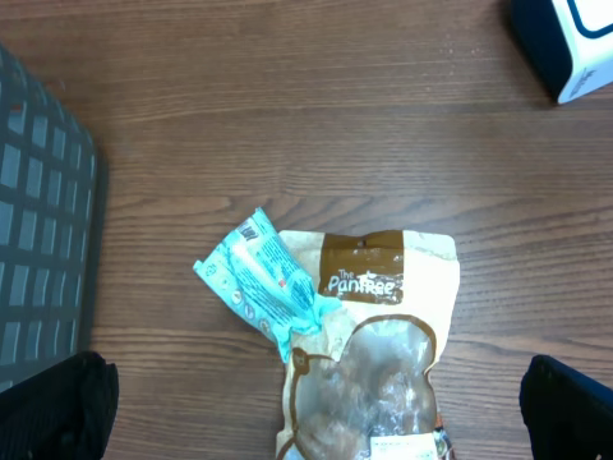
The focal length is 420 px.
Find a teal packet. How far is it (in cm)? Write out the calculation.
Location: (250, 272)
Opposite edges: (238, 315), (296, 263)
Size in the image = √((296 − 238)² + (315 − 263)²) = 78 px
True size ≈ 6.4 cm
Depth = focal length × true size ÷ size in the image = 420 × 6.4 ÷ 78 = 34.5 cm
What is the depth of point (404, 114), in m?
0.389
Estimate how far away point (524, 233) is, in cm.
35.8
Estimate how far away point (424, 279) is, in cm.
33.2
